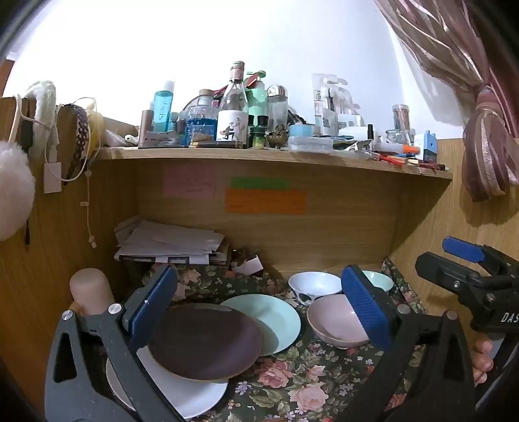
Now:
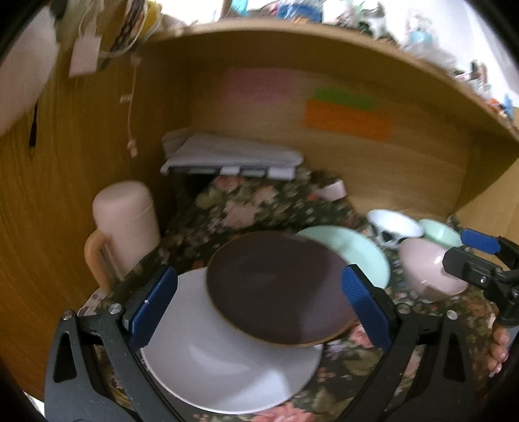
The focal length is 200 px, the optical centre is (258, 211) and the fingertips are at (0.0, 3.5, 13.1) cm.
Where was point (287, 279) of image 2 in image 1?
[208, 337]
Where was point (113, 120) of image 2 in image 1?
[77, 221]
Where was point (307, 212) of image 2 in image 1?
[228, 286]
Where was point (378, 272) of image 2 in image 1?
[290, 330]
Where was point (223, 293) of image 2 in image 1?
[162, 349]
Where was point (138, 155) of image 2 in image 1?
[97, 246]
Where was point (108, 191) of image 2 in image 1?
[79, 274]
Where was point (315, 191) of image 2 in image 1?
[233, 268]
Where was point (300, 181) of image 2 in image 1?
[217, 263]
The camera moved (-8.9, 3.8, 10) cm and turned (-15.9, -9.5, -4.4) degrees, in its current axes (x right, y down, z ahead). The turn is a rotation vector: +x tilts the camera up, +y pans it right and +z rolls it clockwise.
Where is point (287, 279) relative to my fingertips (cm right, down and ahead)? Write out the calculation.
Same point in image 1: (208, 337)
Lens distortion: too large to triangulate
Depth by eye ≈ 25.6 cm
Right of the camera ≈ 3.9 cm
Down from the camera ≈ 9.2 cm
Offset = (right, down, depth) - fingertips = (3.9, 9.2, 25.6) - (0.0, 3.5, 13.1) = (3.9, 5.7, 12.5) cm
Between the fingers? no
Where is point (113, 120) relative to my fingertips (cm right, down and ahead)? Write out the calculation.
Same point in image 1: (77, 221)
Lens distortion: too large to triangulate
Depth by eye ≈ 18.2 cm
Right of the camera ≈ -18.4 cm
Down from the camera ≈ -11.5 cm
Offset = (right, down, depth) - fingertips = (-18.4, -11.5, 18.2) - (0.0, 3.5, 13.1) = (-18.4, -15.0, 5.1) cm
Between the fingers? no
